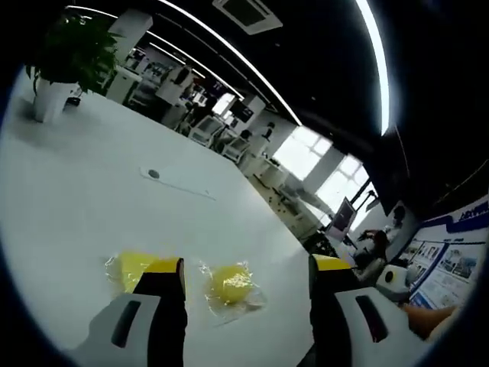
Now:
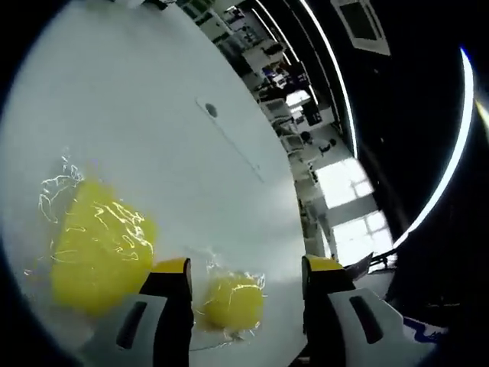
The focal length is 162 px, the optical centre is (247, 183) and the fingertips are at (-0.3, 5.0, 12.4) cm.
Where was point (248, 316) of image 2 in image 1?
[249, 293]
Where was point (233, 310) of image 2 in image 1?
[232, 292]
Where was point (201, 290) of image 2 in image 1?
[198, 285]
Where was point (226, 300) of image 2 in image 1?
[223, 286]
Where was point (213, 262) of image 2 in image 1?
[204, 266]
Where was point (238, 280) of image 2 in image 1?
[229, 270]
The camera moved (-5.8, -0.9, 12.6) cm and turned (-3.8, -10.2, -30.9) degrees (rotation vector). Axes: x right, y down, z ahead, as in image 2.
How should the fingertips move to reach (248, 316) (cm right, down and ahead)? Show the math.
Match in image 1: (249, 293)
Lens distortion: too large to triangulate
Depth ≈ 15.3 cm
Right of the camera ≈ 0.2 cm
Down from the camera ≈ 16.7 cm
Offset = (right, down, depth) − fingertips = (0.2, 16.7, 15.3) − (-0.3, 5.0, 12.4) = (0.5, 11.7, 2.9) cm
Is that point where the fingertips would close? no
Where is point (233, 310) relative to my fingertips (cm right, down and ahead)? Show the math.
Match in image 1: (232, 292)
Lens distortion: too large to triangulate
Depth ≈ 14.0 cm
Right of the camera ≈ -1.6 cm
Down from the camera ≈ 14.3 cm
Offset = (right, down, depth) − fingertips = (-1.6, 14.3, 14.0) − (-0.3, 5.0, 12.4) = (-1.3, 9.3, 1.6) cm
Is that point where the fingertips would close? no
